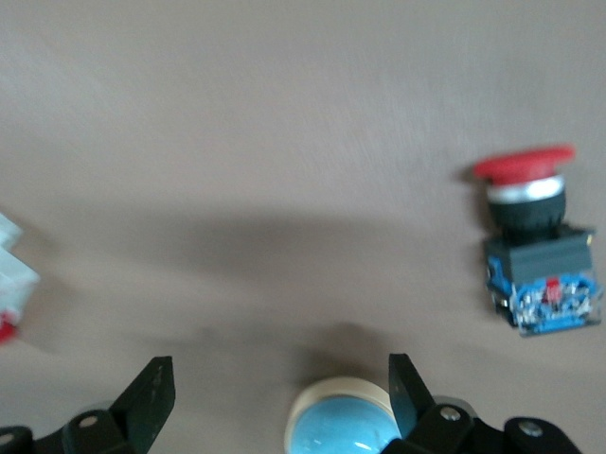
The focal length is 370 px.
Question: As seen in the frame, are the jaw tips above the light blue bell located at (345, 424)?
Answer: yes

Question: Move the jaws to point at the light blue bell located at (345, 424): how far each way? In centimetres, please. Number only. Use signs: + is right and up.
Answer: (3.0, -3.4)

